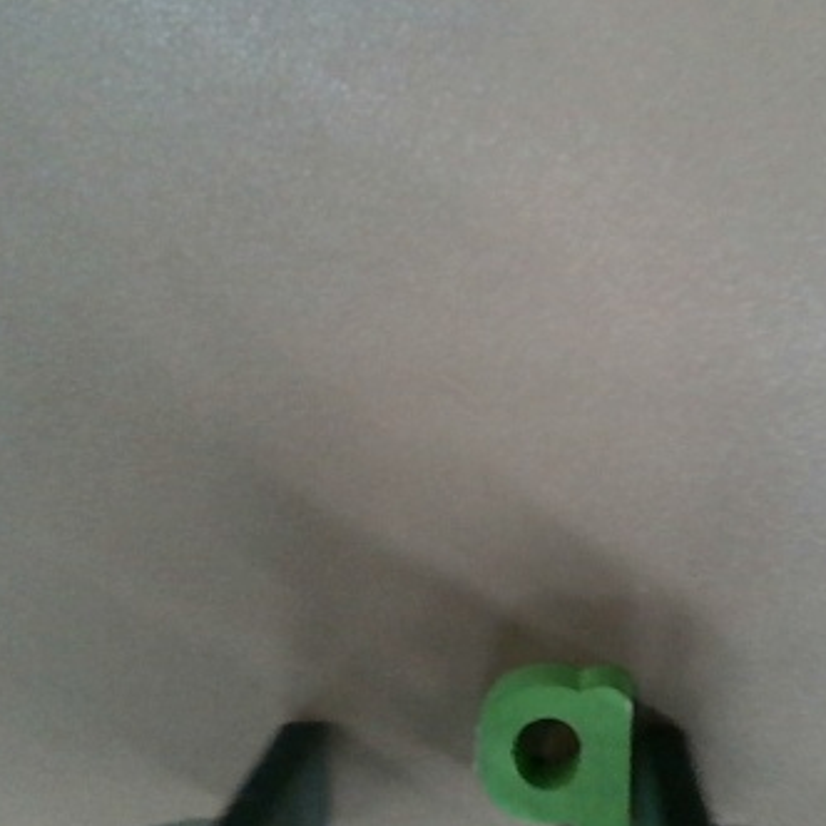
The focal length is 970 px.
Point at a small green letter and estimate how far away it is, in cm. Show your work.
Pixel: (556, 720)
Edges: (477, 767), (629, 771)
Span in the image = √((629 − 477)² + (771 − 767)²) = 152 px
Physical span ≈ 2.3 cm
Depth = focal length × physical span ÷ span in the image = 970 × 2.3 ÷ 152 = 14.7 cm
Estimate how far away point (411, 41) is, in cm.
13.3
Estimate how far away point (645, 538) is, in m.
0.15
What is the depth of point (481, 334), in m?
0.14
